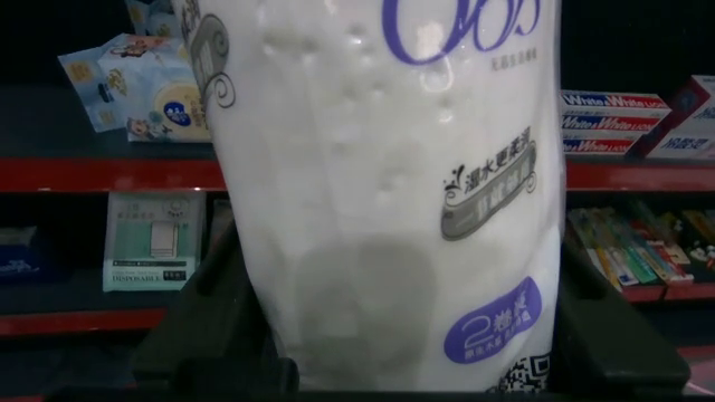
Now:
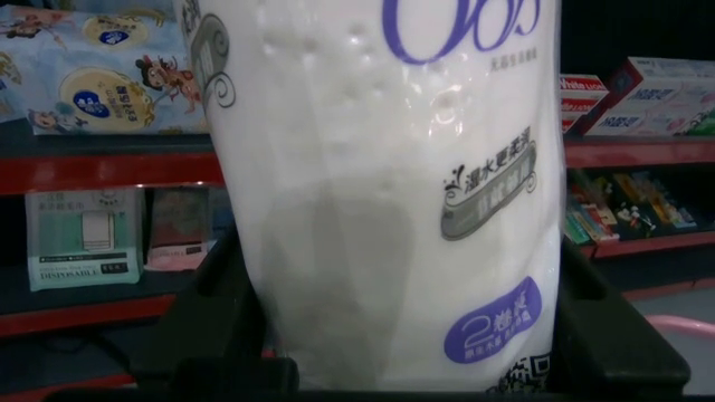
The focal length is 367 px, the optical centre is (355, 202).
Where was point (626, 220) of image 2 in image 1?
[701, 260]
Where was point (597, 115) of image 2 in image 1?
[659, 135]
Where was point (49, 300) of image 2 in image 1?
[117, 301]
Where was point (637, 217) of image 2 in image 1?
[713, 257]
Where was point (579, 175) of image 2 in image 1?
[641, 209]
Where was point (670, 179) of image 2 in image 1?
out of view
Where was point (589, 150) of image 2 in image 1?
[651, 174]
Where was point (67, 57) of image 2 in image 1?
[164, 72]
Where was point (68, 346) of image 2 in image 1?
[125, 352]
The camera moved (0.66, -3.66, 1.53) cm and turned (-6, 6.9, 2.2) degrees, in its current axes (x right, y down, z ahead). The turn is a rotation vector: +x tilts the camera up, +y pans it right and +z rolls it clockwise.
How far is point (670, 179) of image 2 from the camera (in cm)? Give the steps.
In image 1: out of view, so can't triangulate
Estimated depth ≈ 112.5 cm
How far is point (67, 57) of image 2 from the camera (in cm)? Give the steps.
In image 1: (164, 72)
Lens distortion: small
Corrected for the turn = (164, 72) rotated by (6, -6.9, -2.2) degrees = (87, 24)
Disparity in y = 24 − 57 = -33 px
Pixels from centre = 24 − 202 = -178 px
Depth = (focal length × move down − pixels from centre × move ahead) ÷ disparity = (367 × (-3.66) − (-178) × 1.53) ÷ (-33) = (-1343.22 − (-272.34)) ÷ (-33) = -1070.88 ÷ (-33) = 32.5 cm
